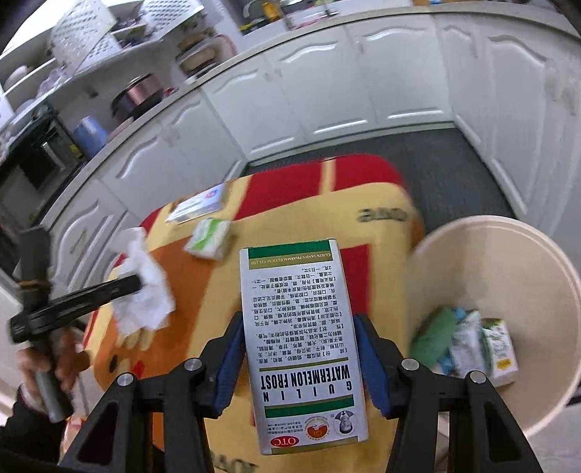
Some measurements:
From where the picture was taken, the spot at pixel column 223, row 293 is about 9.6 in away.
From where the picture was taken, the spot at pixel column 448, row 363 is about 10.9 in away.
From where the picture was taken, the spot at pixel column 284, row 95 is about 47.8 in away.
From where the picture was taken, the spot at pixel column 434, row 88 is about 37.3 in away.
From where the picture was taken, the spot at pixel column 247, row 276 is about 4.5 in away.
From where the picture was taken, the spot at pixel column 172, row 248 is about 14.3 in away.
